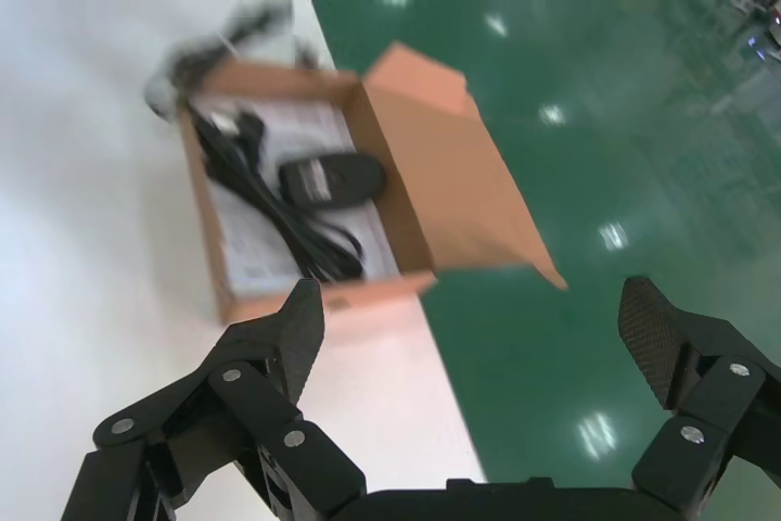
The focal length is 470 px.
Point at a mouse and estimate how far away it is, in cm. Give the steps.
Location: (331, 177)
Edge pixels: (280, 186), (384, 176)
Size in pixels = sqrt((384 - 280)**2 + (186 - 176)**2) = 104 px
True size ~ 9.6 cm
Depth = focal length * true size / size in pixels = 470 * 9.6 / 104 = 43.4 cm
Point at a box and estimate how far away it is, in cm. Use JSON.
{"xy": [461, 185], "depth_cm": 50.2}
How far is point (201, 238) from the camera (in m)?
0.376
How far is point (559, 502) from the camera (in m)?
0.067
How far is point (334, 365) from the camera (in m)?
0.394
